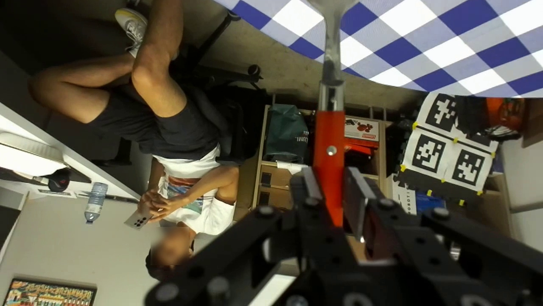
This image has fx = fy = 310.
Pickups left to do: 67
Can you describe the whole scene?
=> The view is turned on its side and shows a room with a table under a checkered cloth, and a black gripper holding a utensil with a red handle. Behind it, a seated person in a white top and dark shorts is holding something in their hands. There are also shelves with assorted items and some black-and-white square markers.
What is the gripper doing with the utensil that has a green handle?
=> The utensil's handle is red, not green, and the gripper is holding it.
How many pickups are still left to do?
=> There are 67 pickups left to do.
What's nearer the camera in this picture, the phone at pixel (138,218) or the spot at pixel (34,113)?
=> The phone at pixel (138,218) is the nearer one.
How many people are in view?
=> There is one person in view.
